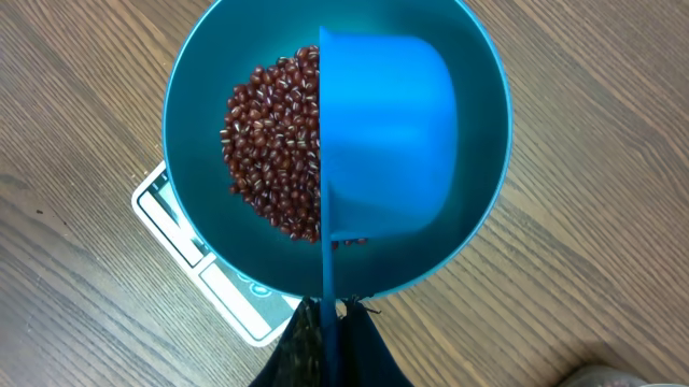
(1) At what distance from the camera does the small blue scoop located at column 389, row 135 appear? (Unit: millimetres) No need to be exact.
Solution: 179 millimetres.
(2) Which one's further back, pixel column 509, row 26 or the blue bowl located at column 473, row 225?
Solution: Pixel column 509, row 26.
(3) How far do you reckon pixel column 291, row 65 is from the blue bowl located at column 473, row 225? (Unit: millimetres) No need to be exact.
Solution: 144 millimetres.
